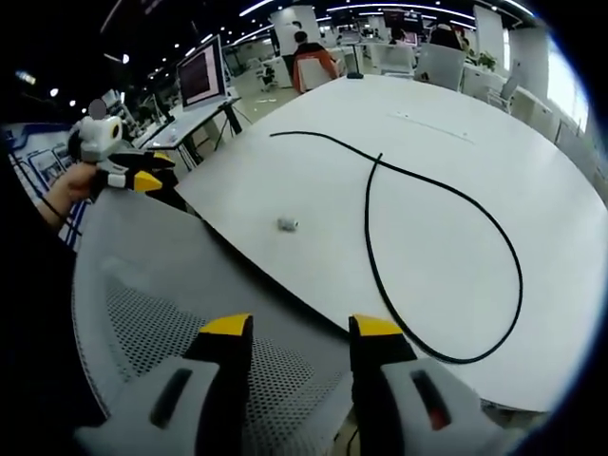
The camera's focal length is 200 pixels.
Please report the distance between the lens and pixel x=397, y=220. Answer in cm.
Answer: 30 cm
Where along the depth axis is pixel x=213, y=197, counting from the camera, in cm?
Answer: 45 cm
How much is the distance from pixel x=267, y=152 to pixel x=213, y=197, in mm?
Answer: 187 mm
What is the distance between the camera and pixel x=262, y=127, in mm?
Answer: 628 mm
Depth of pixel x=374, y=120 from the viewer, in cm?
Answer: 50 cm
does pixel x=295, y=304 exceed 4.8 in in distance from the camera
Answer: yes
